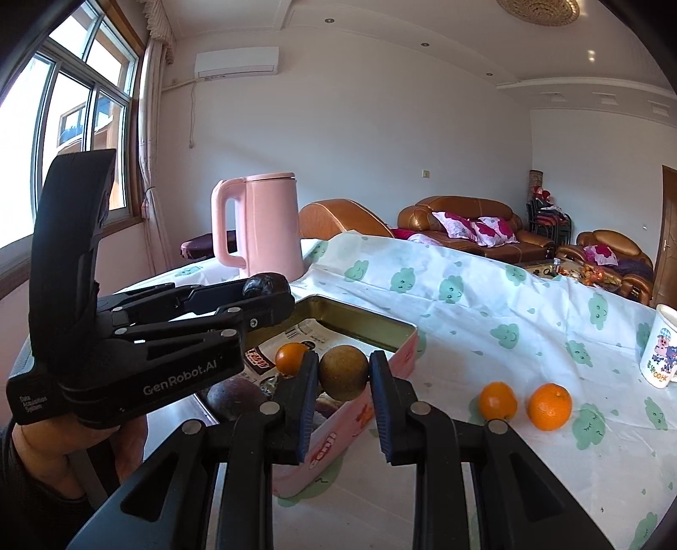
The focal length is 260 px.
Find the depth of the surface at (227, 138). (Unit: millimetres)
1932 mm
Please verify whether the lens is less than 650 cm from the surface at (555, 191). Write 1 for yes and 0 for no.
1
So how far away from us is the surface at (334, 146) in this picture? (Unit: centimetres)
231.2 cm
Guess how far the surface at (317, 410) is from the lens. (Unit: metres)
0.175 m
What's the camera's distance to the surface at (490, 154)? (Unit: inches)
115.6 in
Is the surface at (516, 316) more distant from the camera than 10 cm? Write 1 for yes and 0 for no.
1
